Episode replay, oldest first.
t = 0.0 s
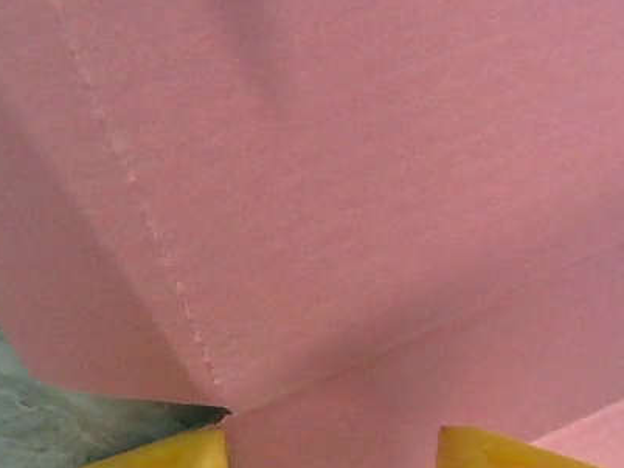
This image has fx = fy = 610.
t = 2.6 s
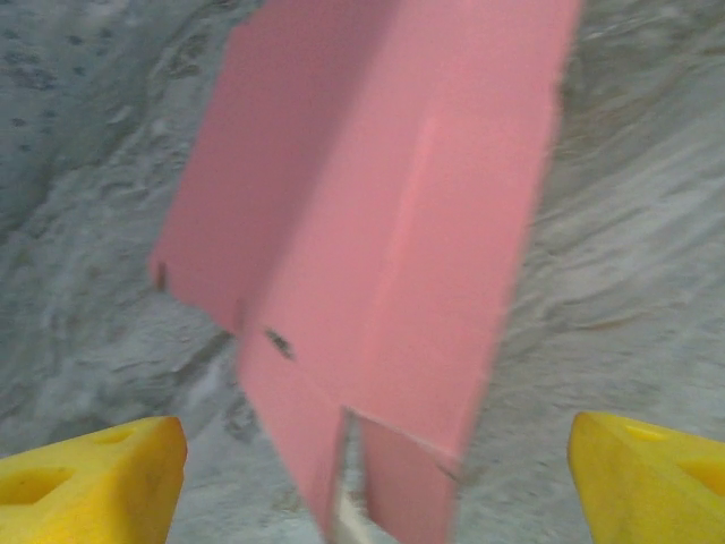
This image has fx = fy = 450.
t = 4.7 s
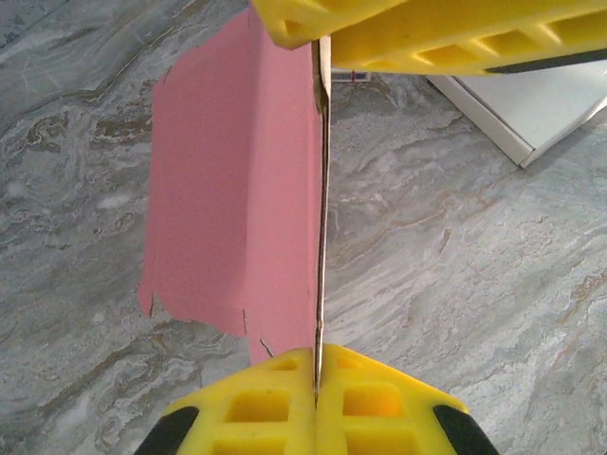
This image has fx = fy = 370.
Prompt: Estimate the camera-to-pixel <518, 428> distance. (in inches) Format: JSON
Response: {"answer_in": 11.5}

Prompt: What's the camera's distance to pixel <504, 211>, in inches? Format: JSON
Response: {"answer_in": 13.4}

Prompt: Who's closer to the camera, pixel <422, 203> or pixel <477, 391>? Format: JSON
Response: {"answer": "pixel <477, 391>"}

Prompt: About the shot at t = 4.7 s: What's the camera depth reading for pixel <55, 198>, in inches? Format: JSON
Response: {"answer_in": 14.9}

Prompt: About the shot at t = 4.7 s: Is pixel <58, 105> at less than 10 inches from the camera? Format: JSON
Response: {"answer": false}

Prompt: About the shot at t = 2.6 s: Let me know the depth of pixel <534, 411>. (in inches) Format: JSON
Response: {"answer_in": 7.8}

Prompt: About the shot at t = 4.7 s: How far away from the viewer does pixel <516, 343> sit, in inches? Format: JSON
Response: {"answer_in": 12.2}

